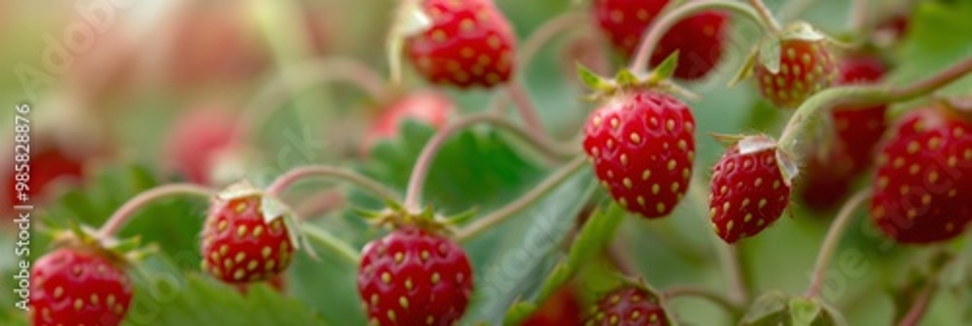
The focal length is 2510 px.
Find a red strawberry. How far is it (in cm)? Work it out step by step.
Location: (846, 138)
Endpoints: (821, 208), (875, 59)
Span in the image = sqrt((875 - 821)^2 + (208 - 59)^2) = 158 px
Actual span ≈ 2.0 cm
Depth = focal length * actual span / span in the image = 2510 * 2.0 / 158 = 31.8 cm
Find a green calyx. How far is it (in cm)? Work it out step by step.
Location: (634, 80)
Endpoints: (584, 82), (696, 96)
Span in the image = sqrt((696 - 584)^2 + (96 - 82)^2) = 113 px
Actual span ≈ 1.2 cm
Depth = focal length * actual span / span in the image = 2510 * 1.2 / 113 = 26.7 cm
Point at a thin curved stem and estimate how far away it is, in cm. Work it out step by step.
Location: (459, 127)
Endpoints: (413, 169), (572, 146)
Span in the image = sqrt((572 - 413)^2 + (169 - 146)^2) = 161 px
Actual span ≈ 1.8 cm
Depth = focal length * actual span / span in the image = 2510 * 1.8 / 161 = 28.1 cm
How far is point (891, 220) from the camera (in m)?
0.288
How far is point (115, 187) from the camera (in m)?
0.343
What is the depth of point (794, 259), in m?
0.385
